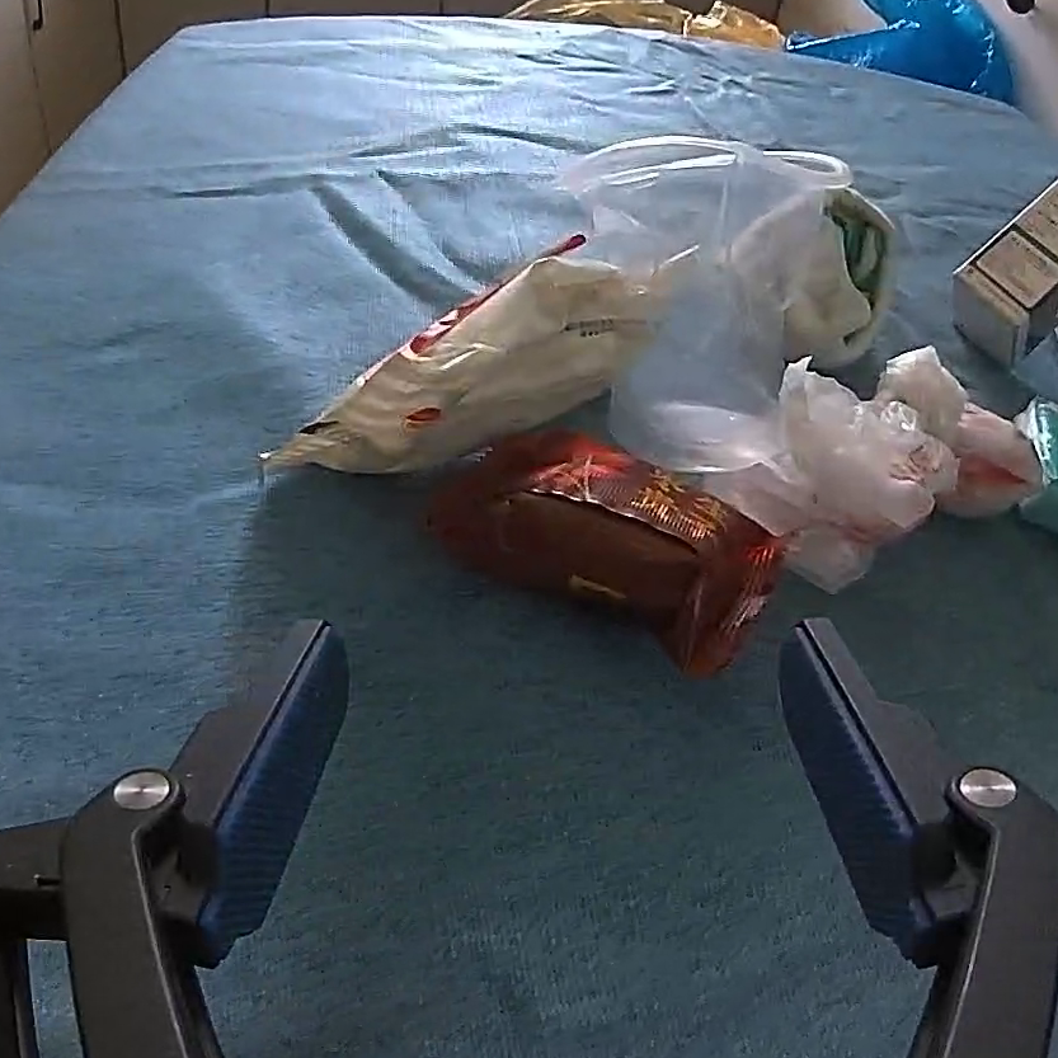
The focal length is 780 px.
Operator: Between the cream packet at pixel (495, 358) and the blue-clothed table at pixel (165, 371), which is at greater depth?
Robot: The blue-clothed table.
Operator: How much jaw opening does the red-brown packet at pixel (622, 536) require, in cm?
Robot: 3.4 cm.
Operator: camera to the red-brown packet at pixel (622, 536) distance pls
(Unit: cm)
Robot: 15.6 cm.
